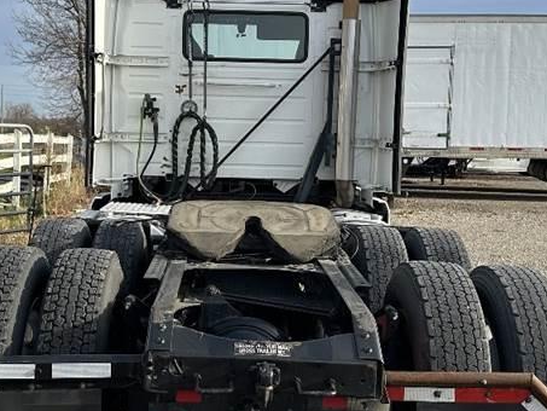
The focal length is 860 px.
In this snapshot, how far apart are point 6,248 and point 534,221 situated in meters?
13.5

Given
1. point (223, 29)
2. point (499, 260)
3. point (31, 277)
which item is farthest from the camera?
point (499, 260)

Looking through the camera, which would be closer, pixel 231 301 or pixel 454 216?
pixel 231 301

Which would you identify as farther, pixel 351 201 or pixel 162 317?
pixel 351 201

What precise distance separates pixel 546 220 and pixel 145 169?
37.9 feet

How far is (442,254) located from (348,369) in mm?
2323

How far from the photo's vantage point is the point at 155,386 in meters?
2.80

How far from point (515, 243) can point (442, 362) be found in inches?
402

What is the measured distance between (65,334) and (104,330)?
16 centimetres

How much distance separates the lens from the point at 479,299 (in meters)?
3.68

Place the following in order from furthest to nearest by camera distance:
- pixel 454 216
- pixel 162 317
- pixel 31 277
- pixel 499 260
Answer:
1. pixel 454 216
2. pixel 499 260
3. pixel 31 277
4. pixel 162 317

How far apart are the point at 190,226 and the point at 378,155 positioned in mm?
2544

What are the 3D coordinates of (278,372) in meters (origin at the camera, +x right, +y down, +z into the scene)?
(0.01, 0.54, 2.78)

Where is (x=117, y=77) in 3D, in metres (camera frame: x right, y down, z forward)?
(-1.15, -0.94, 6.25)

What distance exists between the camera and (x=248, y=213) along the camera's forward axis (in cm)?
416

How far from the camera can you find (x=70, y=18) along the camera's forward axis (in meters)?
19.9

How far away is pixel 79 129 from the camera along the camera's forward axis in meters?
23.7

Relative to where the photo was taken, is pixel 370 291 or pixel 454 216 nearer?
pixel 370 291

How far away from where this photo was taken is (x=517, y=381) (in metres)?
2.96

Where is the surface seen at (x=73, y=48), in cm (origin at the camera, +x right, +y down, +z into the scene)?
(-477, -372, 2016)

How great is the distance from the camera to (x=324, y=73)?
6.33m

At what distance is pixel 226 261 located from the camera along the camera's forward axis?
3933mm

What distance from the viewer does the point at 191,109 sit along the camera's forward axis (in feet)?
20.5
